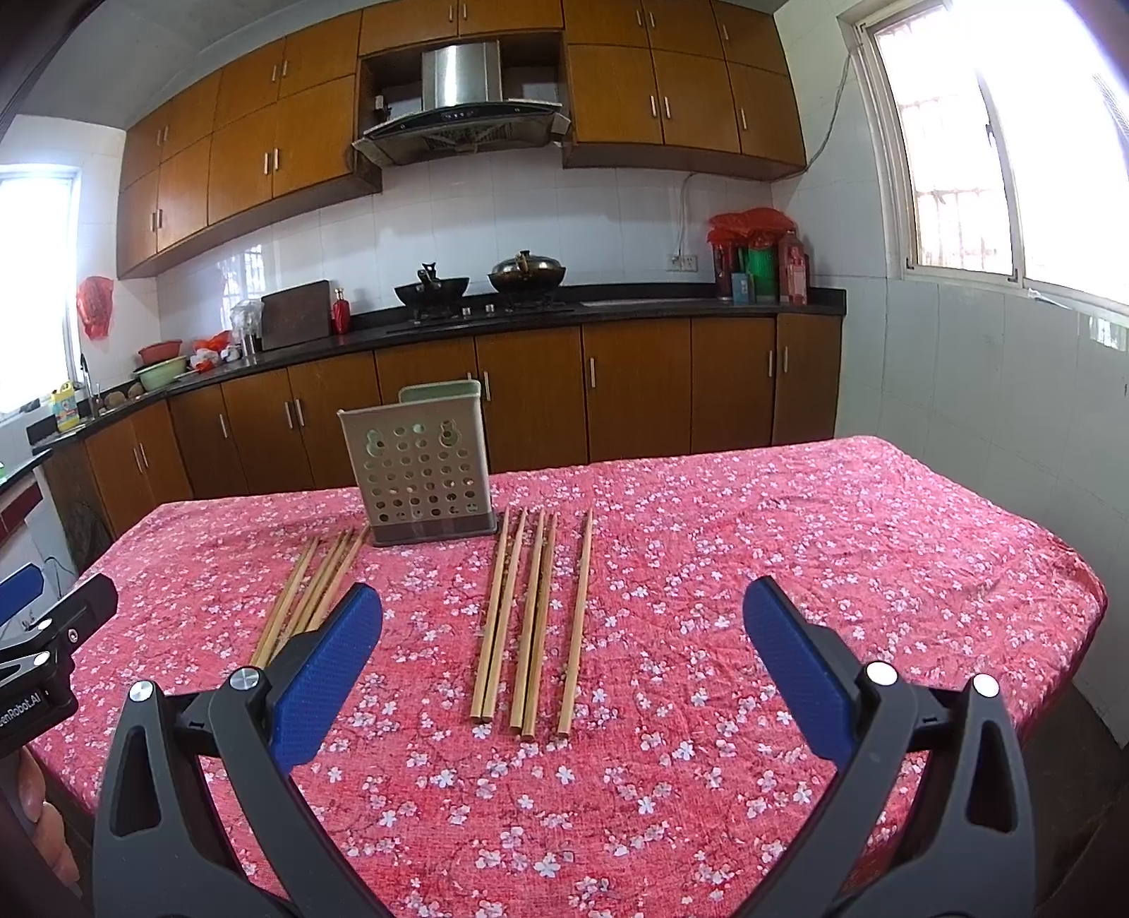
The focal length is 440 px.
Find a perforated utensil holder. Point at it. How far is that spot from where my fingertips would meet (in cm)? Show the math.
Where the fingertips would meet: at (567, 579), depth ≈ 12.9 cm
Perforated utensil holder: at (417, 454), depth ≈ 38.5 cm
Ahead = object depth − fingertip depth = 38.5 − 12.9 = 25.6 cm
Right of the fingertips ≈ -13.6 cm
Down from the fingertips ≈ -4.1 cm
Straight-line distance = √(ahead² + right² + down²) = √(25.6² + (-13.6)² + (-4.1)²) = 29.3 cm
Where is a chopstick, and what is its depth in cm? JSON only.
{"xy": [586, 549], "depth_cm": 38.5}
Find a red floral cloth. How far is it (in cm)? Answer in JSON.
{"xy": [684, 779], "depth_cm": 17.7}
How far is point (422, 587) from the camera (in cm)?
34.7
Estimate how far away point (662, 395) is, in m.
1.629
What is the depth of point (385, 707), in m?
0.228
